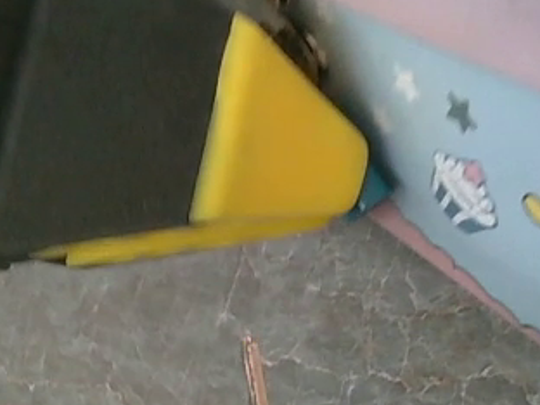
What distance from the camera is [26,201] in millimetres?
108

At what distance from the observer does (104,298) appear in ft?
0.976

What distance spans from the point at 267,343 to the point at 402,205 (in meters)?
0.106

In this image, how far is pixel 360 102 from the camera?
5.41 inches

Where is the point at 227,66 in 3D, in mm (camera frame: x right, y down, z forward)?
(-7, -22, 115)

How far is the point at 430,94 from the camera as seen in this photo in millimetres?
115

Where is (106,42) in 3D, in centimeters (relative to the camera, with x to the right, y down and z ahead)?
(-2.6, -2.5, 11.2)

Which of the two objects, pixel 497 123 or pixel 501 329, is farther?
pixel 501 329

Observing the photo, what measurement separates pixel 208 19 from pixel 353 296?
5.16 inches

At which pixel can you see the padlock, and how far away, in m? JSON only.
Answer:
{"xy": [376, 187], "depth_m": 0.143}

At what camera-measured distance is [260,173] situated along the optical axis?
118mm

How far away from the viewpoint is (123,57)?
112 mm

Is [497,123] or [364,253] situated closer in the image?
[497,123]

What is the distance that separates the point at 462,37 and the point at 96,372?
0.749 ft

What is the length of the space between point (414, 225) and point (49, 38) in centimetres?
8.2

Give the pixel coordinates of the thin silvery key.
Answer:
(255, 398)

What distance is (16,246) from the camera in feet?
0.351

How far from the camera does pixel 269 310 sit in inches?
9.54

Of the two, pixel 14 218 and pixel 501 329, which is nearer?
pixel 14 218
